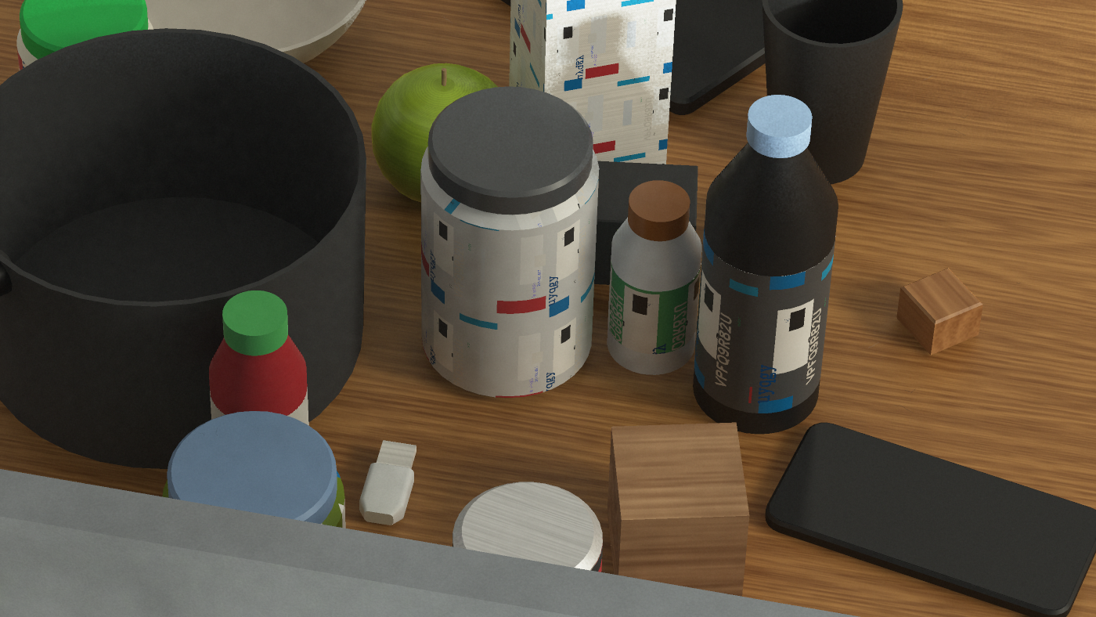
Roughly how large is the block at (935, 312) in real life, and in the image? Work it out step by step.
Real span ≈ 3.9 cm
Endpoints: (904, 326), (975, 296)
Span in the image = √((975 - 904)² + (326 - 296)²) = 77 px
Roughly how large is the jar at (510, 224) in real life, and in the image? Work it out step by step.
Real span ≈ 15.6 cm
Endpoints: (510, 87), (510, 397)
Span in the image = 397 - 87 = 310 px
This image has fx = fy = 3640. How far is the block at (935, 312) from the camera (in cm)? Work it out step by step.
Depth = focal length × real span / span in the image = 3640 × 3.9 / 77 = 184.4 cm
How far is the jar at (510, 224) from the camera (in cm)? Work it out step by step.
Depth = focal length × real span / span in the image = 3640 × 15.6 / 310 = 183.2 cm
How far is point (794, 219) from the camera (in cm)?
171.6
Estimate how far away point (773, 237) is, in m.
1.718
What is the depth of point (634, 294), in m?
1.801
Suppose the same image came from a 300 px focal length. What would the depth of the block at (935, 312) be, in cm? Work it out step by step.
Depth = focal length × real span / span in the image = 300 × 3.9 / 77 = 15.2 cm
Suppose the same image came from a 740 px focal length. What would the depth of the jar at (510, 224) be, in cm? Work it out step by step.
Depth = focal length × real span / span in the image = 740 × 15.6 / 310 = 37.2 cm
